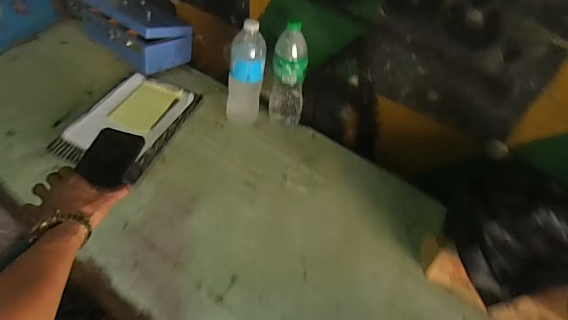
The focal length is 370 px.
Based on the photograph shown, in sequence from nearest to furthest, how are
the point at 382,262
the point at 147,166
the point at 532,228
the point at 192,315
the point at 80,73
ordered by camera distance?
the point at 532,228
the point at 192,315
the point at 382,262
the point at 147,166
the point at 80,73

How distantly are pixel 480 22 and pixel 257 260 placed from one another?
563 mm

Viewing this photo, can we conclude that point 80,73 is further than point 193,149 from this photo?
Yes

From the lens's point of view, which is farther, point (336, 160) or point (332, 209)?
point (336, 160)

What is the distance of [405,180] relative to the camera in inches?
34.13

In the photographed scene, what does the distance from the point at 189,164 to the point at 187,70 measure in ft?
1.17

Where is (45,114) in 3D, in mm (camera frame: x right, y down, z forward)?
(-573, -109, 890)

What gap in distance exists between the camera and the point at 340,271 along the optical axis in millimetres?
711

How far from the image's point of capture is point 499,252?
0.57 m

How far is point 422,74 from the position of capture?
0.72 m

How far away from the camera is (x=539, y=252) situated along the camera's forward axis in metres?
0.56

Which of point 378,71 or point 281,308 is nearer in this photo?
point 281,308

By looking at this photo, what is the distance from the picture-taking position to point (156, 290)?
67.3cm

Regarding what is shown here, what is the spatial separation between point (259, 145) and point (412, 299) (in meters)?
0.46

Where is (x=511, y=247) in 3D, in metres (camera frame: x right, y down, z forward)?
(0.350, 0.133, 0.569)

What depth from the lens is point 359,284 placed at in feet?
2.29

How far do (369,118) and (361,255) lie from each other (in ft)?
1.03

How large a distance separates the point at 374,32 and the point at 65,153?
27.77 inches

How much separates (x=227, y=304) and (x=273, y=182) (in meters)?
0.27

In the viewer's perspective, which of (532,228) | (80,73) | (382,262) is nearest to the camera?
(532,228)

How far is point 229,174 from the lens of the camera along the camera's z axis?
0.82 meters

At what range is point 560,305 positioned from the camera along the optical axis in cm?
60.0

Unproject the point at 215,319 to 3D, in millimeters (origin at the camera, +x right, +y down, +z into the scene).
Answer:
(-120, 278, 647)
